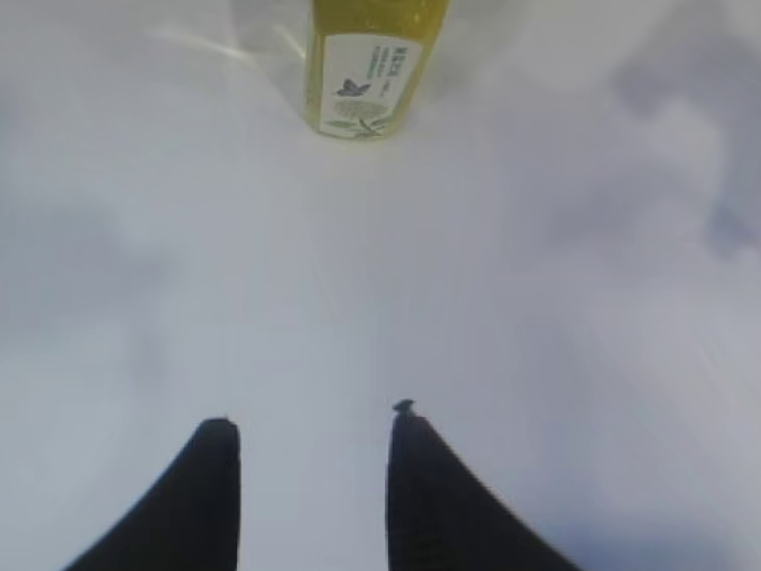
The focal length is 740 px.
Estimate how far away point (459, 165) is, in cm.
44.8
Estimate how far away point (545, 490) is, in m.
0.414
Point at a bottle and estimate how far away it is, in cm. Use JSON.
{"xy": [375, 37], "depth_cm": 32.6}
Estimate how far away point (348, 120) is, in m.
0.417
